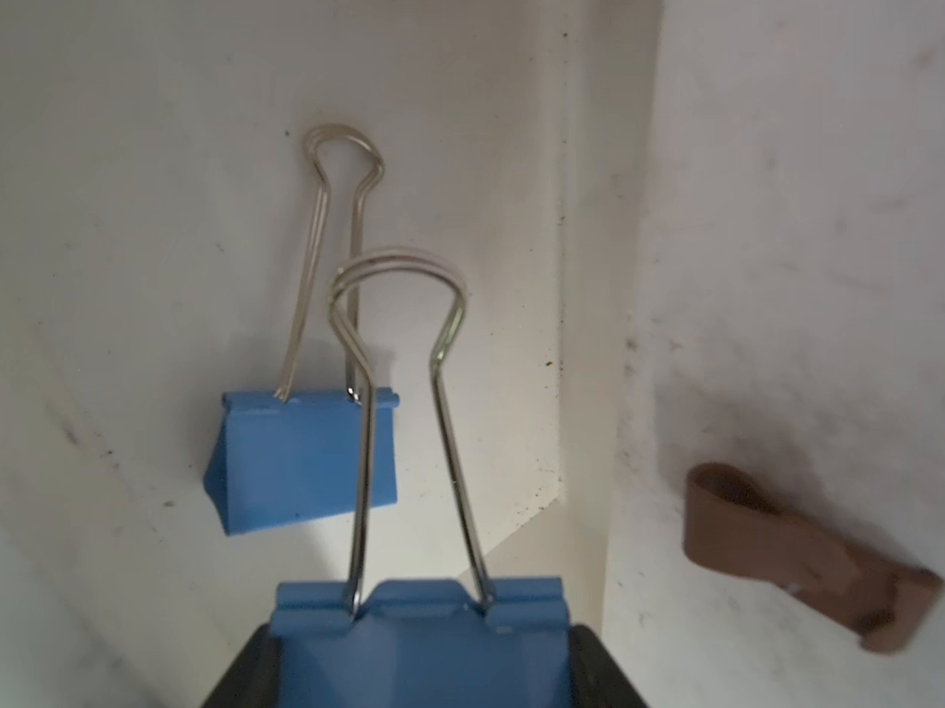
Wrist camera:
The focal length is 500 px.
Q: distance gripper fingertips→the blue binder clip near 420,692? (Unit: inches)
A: 0.5
